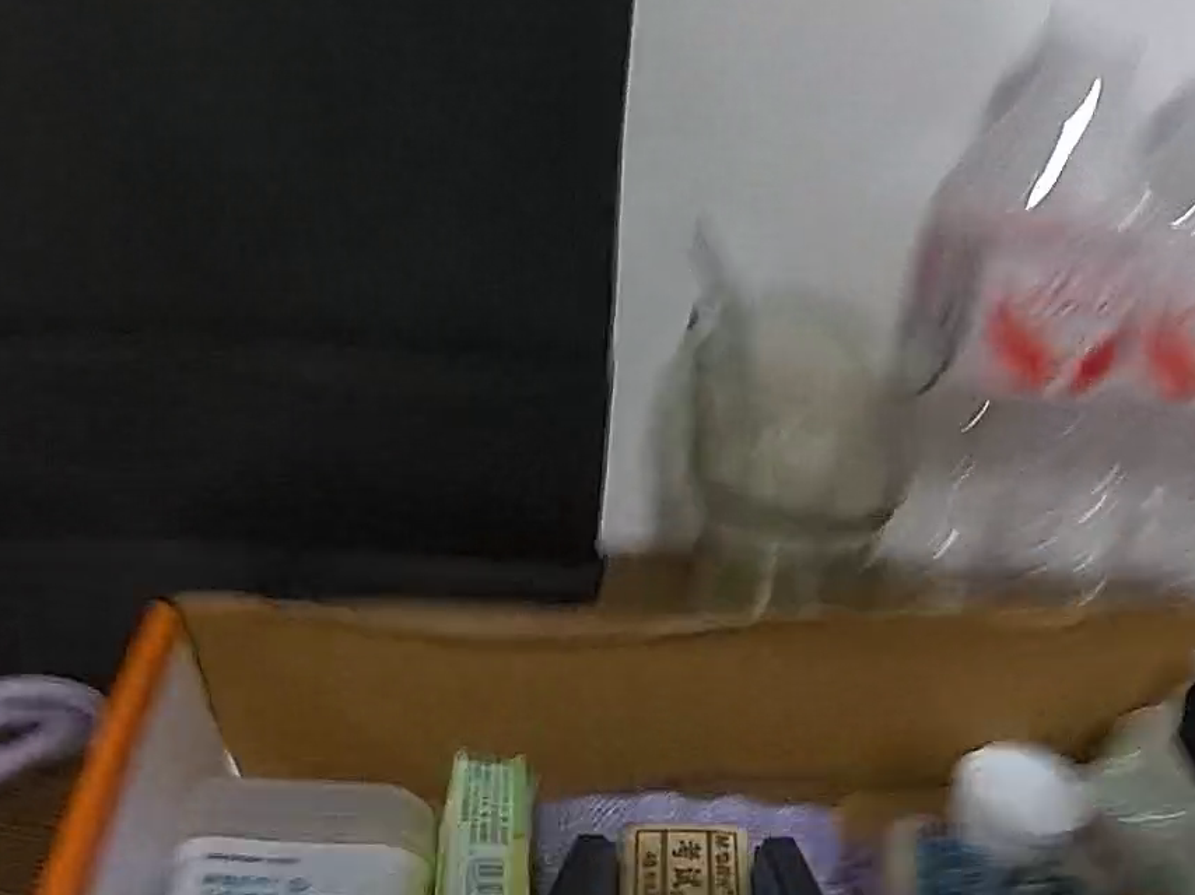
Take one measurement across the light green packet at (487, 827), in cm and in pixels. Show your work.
True span ≈ 2.2 cm
Opposite edges: (438, 826), (532, 829)
Span in the image = √((532 − 438)² + (829 − 826)²) = 94 px
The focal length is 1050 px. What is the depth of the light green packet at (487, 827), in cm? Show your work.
Distance from the camera = focal length × true span / span in the image = 1050 × 2.2 / 94 = 24.6 cm
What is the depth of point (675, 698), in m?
0.281
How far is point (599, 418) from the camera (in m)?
0.267
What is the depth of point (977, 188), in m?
0.318
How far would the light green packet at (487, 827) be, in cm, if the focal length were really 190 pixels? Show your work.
Distance from the camera = focal length × true span / span in the image = 190 × 2.2 / 94 = 4.4 cm
